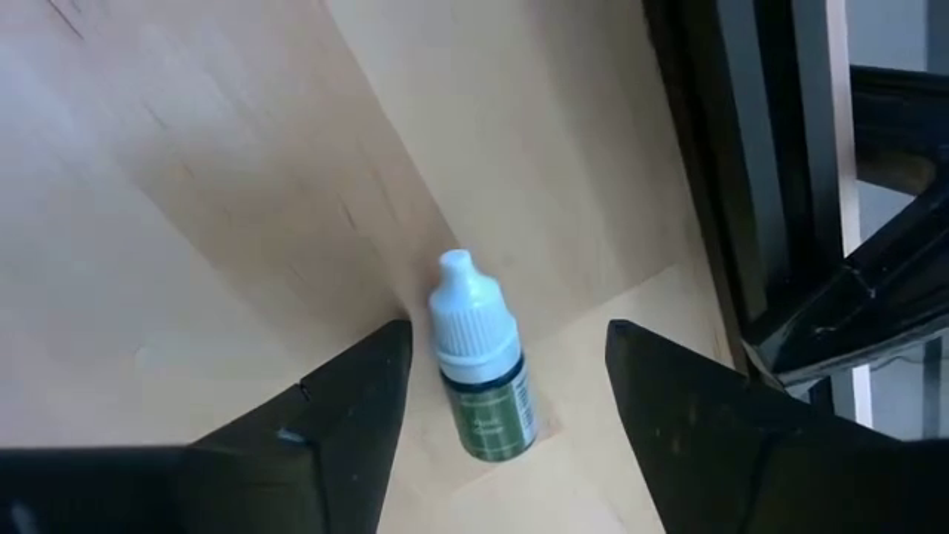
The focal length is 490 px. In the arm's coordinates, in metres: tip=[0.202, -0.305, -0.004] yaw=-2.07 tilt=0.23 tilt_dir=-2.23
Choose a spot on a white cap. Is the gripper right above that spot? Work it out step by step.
White cap: at (478, 361)
Where the gripper would land: (519, 349)
Gap right in the picture: about -0.010 m
Gap up in the picture: about 0.002 m
Picture right, in the arm's axes = (cos(yaw), sin(yaw)) = (cos(-2.07), sin(-2.07)) = (-0.479, -0.878)
Picture up, in the arm's axes = (-sin(yaw), cos(yaw)) = (0.878, -0.479)
Move = gap right * picture right + gap up * picture up = -0.010 * (-0.479, -0.878) + 0.002 * (0.878, -0.479) = (0.007, 0.008) m
Target = tip + move = (0.202, -0.305) + (0.007, 0.008) = (0.209, -0.297) m
Distance to move = sqrt(0.007^2 + 0.008^2) = 0.011 m
Lined up (within 0.02 m)? 0.011 < 0.02, so yes
